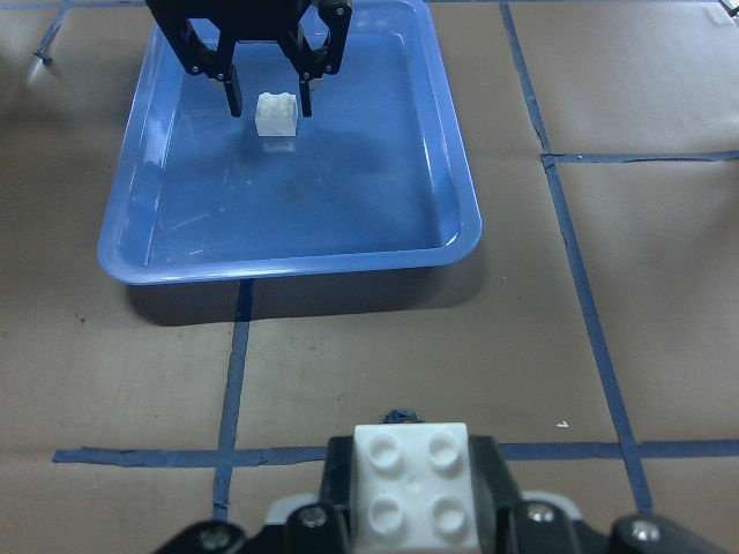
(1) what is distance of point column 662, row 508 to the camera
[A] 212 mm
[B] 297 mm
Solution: B
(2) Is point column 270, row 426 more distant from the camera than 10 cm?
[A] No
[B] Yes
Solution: B
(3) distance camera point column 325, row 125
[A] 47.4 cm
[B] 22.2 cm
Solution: A
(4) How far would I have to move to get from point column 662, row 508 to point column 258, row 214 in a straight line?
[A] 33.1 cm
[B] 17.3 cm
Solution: A
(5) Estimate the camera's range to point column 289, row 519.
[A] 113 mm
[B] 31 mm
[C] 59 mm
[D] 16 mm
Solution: A
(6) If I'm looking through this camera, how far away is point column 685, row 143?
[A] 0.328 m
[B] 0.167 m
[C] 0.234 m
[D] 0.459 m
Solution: D
